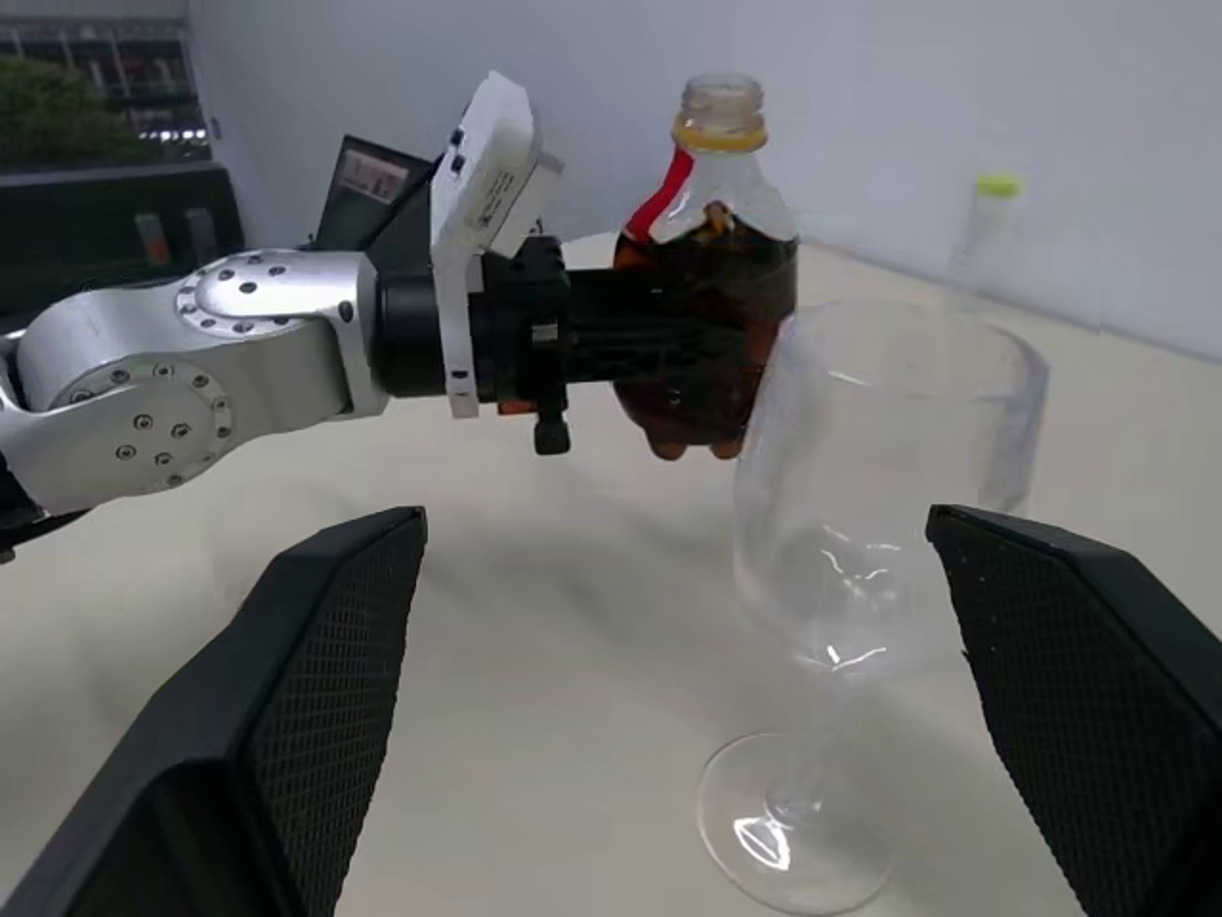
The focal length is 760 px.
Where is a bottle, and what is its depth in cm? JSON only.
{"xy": [715, 234], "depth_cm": 25.8}
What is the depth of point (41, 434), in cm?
22.5
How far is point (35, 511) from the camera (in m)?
0.240
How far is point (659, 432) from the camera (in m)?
0.311
